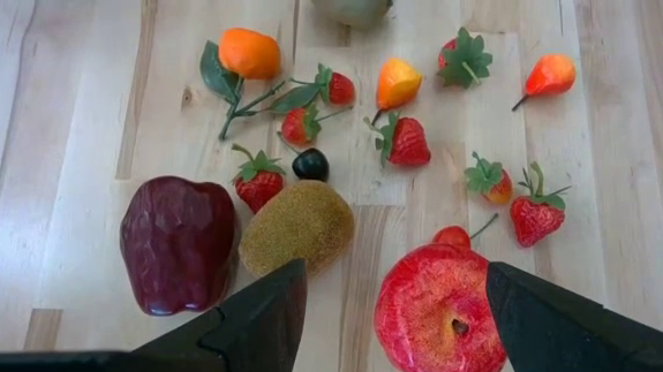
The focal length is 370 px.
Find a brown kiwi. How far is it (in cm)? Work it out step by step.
Location: (299, 225)
Endpoints: (257, 274), (338, 194)
Size in pixels = √((338 - 257)² + (274 - 194)²) = 114 px
Real size ≈ 6.7 cm
Depth = focal length × real size / size in pixels = 370 × 6.7 / 114 = 21.7 cm
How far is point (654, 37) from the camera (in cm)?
28.2
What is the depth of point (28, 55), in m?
0.305
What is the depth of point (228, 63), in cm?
25.8
